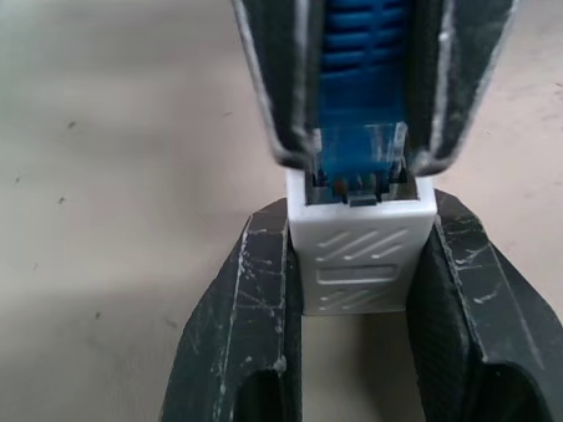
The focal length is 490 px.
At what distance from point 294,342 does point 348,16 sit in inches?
1.66

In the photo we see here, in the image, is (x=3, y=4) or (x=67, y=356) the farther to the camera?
(x=3, y=4)

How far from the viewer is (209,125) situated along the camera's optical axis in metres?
0.120

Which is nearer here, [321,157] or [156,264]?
[321,157]

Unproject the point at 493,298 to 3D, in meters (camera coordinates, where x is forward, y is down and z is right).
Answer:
(0.062, 0.011, 0.027)

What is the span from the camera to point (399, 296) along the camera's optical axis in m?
0.084

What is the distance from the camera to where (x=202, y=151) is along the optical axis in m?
0.116

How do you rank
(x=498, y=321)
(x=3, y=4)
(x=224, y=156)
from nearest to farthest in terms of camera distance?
(x=498, y=321) → (x=224, y=156) → (x=3, y=4)

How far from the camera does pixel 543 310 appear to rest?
2.40 inches

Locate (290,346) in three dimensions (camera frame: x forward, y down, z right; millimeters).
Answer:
(64, 17, 1)

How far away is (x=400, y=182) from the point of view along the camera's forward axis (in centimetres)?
7.1

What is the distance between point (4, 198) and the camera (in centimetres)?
11.3

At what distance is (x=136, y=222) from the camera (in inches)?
4.21

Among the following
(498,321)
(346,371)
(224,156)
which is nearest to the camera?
(498,321)

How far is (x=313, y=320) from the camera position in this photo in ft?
0.304

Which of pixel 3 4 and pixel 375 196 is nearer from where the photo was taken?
pixel 375 196

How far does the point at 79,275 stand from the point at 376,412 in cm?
6.3

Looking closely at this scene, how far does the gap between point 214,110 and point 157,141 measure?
1.6cm

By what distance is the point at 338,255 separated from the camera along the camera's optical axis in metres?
0.075

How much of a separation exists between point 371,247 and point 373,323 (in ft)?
0.068

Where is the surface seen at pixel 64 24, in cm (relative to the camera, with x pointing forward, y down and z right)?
(14.9, -5.7, -6.6)

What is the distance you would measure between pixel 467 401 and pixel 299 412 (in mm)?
23
